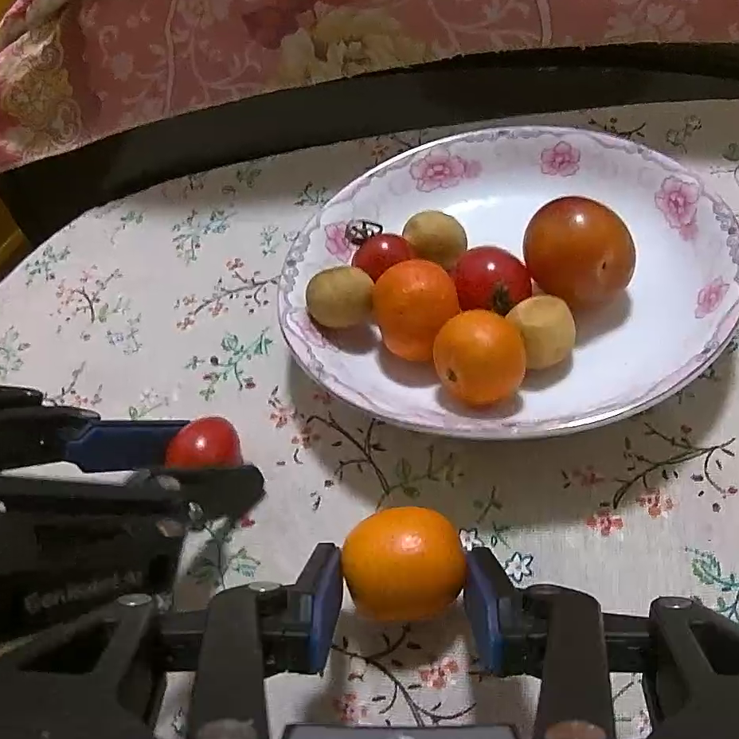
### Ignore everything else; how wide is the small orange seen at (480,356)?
1 inch

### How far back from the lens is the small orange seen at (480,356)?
7 inches

